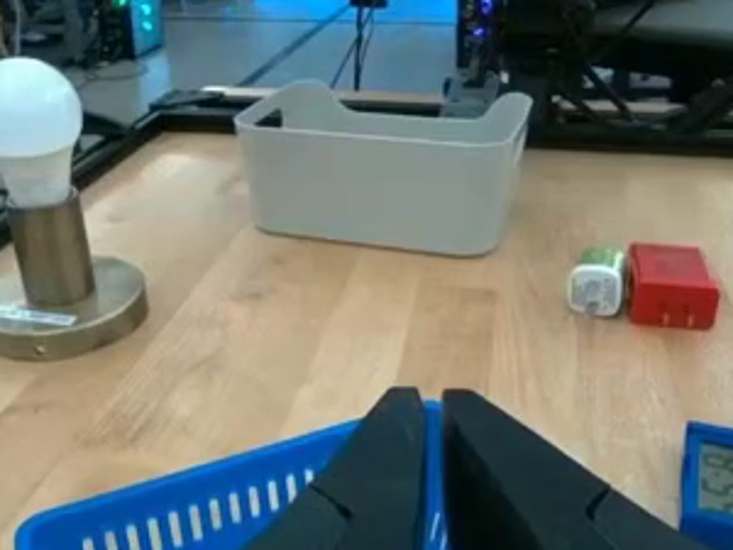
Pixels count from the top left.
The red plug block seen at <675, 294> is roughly 4.5 centimeters across.
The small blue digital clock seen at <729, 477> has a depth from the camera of 32.7 centimeters.
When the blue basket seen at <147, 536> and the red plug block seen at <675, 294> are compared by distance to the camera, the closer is the blue basket.
